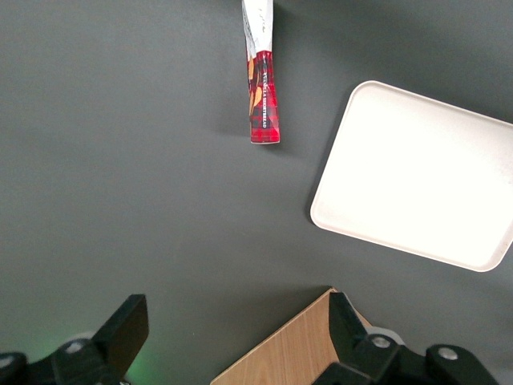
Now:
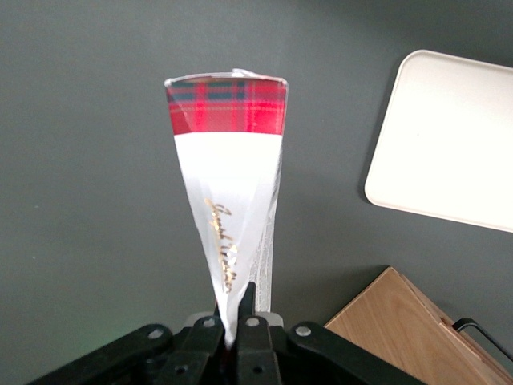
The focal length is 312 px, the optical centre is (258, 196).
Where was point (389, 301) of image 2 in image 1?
[323, 323]
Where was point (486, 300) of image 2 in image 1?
[422, 325]
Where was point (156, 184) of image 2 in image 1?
[104, 189]
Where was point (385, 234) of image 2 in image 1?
[328, 256]
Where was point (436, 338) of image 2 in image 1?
hidden
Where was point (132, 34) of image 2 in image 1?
[84, 37]
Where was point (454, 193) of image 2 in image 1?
[398, 222]
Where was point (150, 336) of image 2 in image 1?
on the gripper
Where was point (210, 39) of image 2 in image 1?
[164, 50]
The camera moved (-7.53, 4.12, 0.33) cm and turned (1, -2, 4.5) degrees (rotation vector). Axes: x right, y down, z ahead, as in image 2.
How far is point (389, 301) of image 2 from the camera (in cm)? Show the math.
In image 1: (323, 323)
Lens distortion: small
With the camera's turn undone = (323, 323) rotated by (-1, 2, -4.5) degrees = (345, 324)
Disparity in x = 345 - 389 = -44 px
Pixels from centre = 345 - 258 = 87 px
Depth = (focal length * move right - pixels from centre * move ahead) / disparity = (312 * (-7.53) - 87 * 0.33) / (-44) = (-2349.36 - 28.71) / (-44) = -2378.07 / (-44) = 54.0 cm
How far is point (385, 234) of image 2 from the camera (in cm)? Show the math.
In image 1: (328, 256)
Lens distortion: small
With the camera's turn undone = (328, 256) rotated by (-1, 2, -4.5) degrees = (345, 256)
Disparity in x = 345 - 385 = -40 px
Pixels from centre = 345 - 258 = 87 px
Depth = (focal length * move right - pixels from centre * move ahead) / disparity = (312 * (-7.53) - 87 * 0.33) / (-40) = (-2349.36 - 28.71) / (-40) = -2378.07 / (-40) = 59.5 cm
